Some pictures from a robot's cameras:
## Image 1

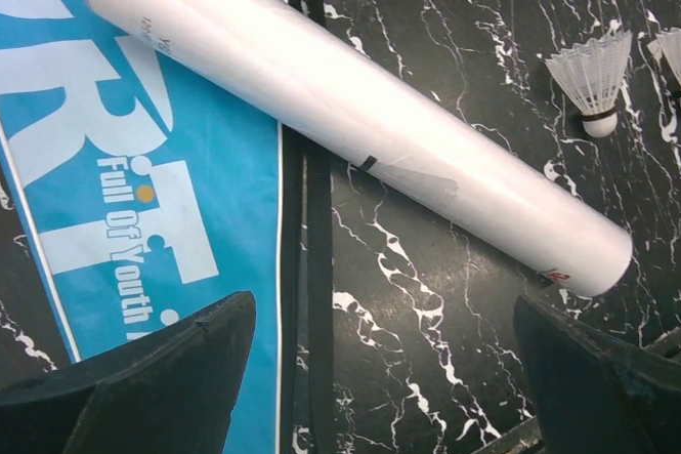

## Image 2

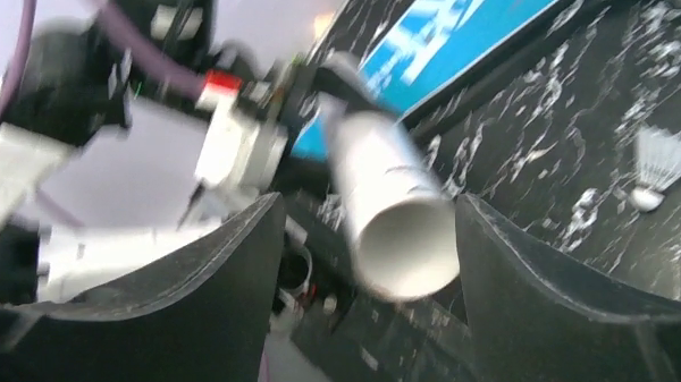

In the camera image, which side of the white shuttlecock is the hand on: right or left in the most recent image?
Left

